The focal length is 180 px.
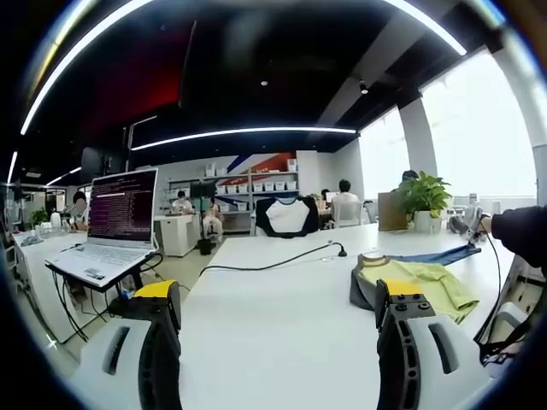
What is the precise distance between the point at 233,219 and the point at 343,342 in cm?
513.4

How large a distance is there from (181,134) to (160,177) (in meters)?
2.388

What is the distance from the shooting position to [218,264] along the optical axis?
0.659 metres

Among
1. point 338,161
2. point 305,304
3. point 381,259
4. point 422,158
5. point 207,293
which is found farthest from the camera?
point 338,161

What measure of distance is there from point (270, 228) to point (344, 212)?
200.0cm

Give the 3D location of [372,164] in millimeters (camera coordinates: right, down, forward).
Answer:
(2222, -924, 3846)

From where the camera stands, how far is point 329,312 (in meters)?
0.319

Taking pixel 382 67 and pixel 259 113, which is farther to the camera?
pixel 259 113

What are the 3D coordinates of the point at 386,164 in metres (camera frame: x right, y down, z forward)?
(2.282, -0.820, 3.285)

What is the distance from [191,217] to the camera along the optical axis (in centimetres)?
366.5

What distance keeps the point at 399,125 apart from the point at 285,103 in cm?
231.1

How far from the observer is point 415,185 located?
85.7cm

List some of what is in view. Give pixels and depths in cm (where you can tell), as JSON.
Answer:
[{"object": "flat blue cloth", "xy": [438, 254]}, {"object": "open laptop", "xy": [120, 218]}, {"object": "yellow-green garment", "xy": [442, 285]}, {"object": "white table", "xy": [273, 299], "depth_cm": 39.6}, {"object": "black cable", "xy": [283, 260]}]

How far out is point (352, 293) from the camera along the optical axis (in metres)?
0.365

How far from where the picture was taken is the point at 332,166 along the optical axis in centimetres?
564.3

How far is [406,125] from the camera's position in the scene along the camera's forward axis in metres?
2.421

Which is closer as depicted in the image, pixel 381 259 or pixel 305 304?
pixel 305 304

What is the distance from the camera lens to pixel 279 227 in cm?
126.8
